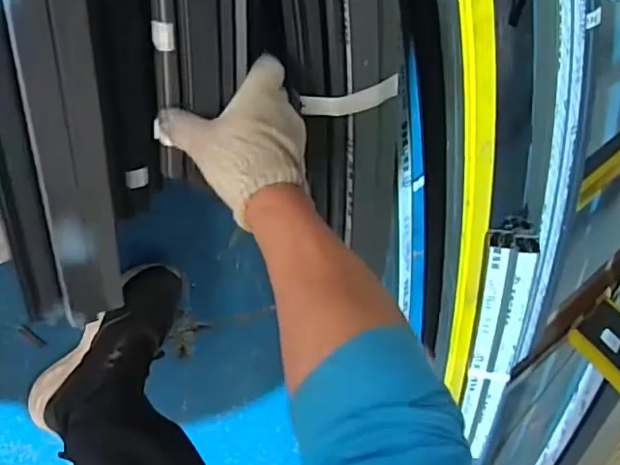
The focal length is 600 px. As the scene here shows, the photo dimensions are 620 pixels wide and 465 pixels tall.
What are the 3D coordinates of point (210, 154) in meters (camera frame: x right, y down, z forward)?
(-0.078, -0.063, 0.473)

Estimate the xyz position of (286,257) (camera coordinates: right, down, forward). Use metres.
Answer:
(-0.016, 0.017, 0.408)

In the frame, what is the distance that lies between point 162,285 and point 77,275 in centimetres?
12.6

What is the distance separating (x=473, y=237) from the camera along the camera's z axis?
0.706m

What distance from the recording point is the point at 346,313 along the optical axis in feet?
1.258

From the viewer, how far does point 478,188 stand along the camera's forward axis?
657 millimetres

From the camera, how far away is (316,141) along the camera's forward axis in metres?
0.572

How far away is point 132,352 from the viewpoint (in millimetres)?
614

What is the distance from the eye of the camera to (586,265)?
1410mm

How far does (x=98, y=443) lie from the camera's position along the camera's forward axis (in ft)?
1.703

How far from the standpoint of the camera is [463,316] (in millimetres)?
800

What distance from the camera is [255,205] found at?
443 millimetres

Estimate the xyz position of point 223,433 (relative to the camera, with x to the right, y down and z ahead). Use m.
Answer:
(-0.139, 0.344, 0.974)
